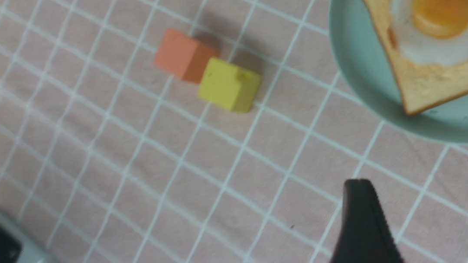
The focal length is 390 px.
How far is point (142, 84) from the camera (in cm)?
38.4
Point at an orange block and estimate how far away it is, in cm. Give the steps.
Position in the image: (183, 55)
Edges: (175, 75), (194, 39)
Span in pixels = sqrt((194 - 175)^2 + (75 - 39)^2) = 41 px
Actual span: about 3.5 cm
Depth = focal length * actual span / span in pixels = 390 * 3.5 / 41 = 33.3 cm
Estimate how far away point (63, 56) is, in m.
0.421
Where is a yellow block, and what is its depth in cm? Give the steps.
Position in the image: (229, 86)
Edges: (203, 76), (254, 96)
Span in pixels = sqrt((254 - 203)^2 + (96 - 76)^2) = 55 px
Actual span: about 4.7 cm
Depth = focal length * actual span / span in pixels = 390 * 4.7 / 55 = 33.3 cm
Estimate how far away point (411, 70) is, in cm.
28.0
